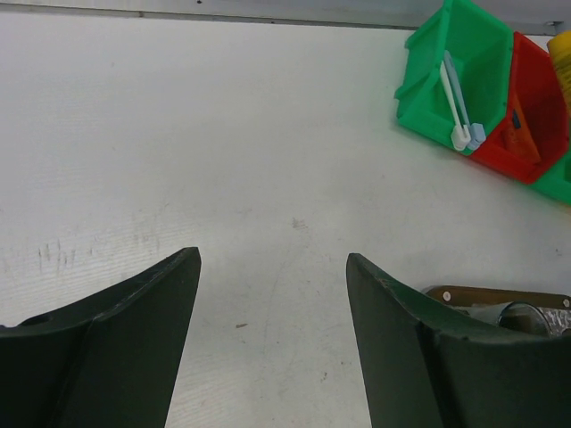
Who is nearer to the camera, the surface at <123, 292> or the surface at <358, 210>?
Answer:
the surface at <123, 292>
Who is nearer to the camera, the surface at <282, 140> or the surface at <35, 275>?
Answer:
the surface at <35, 275>
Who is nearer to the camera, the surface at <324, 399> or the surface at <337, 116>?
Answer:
the surface at <324, 399>
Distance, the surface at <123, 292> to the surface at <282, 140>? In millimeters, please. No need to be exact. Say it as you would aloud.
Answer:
three hundred fifty millimetres
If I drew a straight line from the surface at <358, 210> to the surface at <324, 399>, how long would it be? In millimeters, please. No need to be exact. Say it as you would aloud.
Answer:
two hundred twenty-four millimetres
